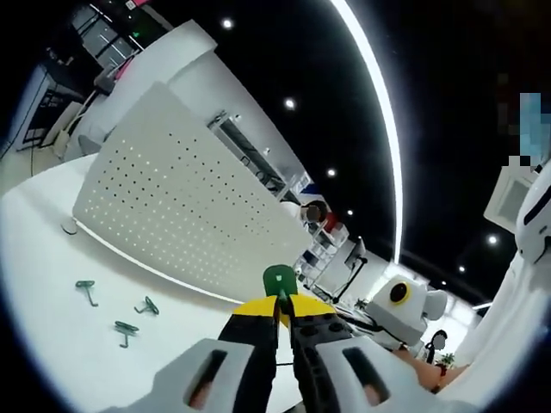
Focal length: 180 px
- more remote of the long curved light strip at pixel x=385, y=112 and the white pegboard at pixel x=181, y=206: The long curved light strip
- 3D distance between point x=380, y=253 and the white pegboard at pixel x=181, y=206: 619.0 cm
- measured depth of the green hook at pixel x=279, y=280: 12.4 cm
